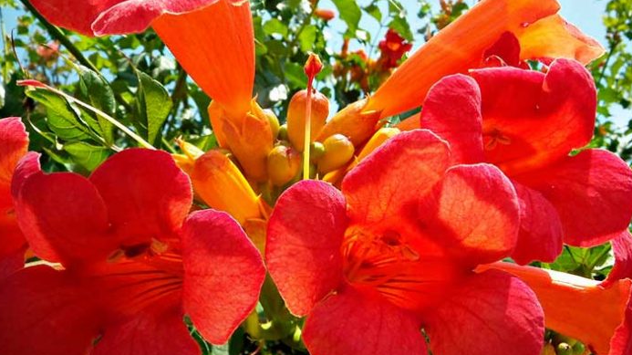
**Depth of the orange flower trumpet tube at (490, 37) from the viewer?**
roughly 0.181 m

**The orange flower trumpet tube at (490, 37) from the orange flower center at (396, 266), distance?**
roughly 0.071 m

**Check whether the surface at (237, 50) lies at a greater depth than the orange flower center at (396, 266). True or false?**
true

